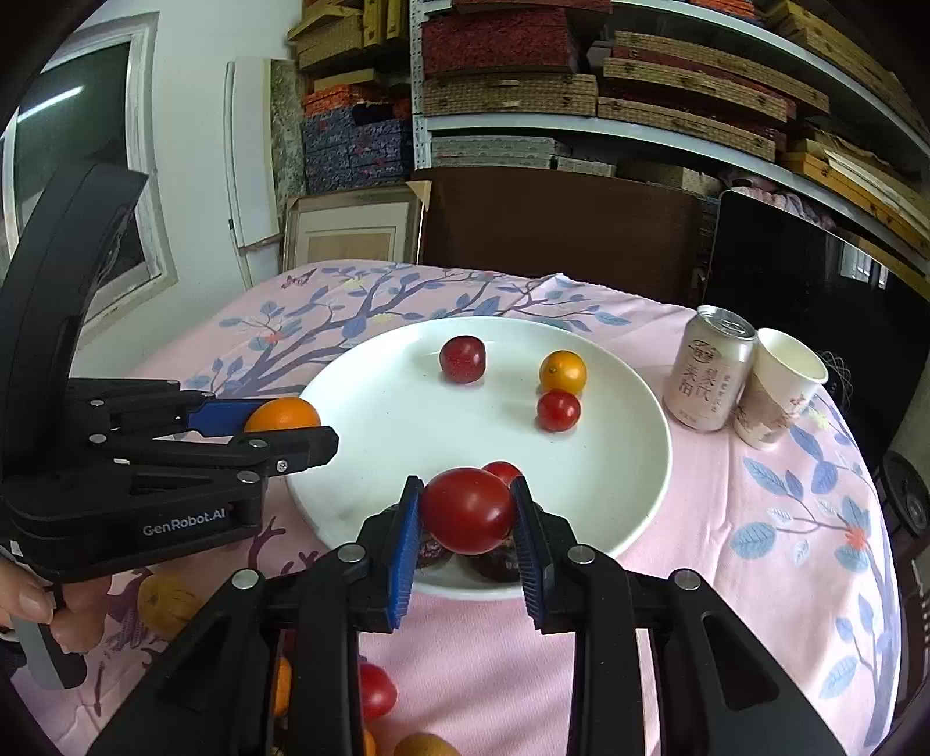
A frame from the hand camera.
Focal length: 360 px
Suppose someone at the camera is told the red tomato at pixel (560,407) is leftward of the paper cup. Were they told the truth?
yes
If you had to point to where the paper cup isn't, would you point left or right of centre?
left
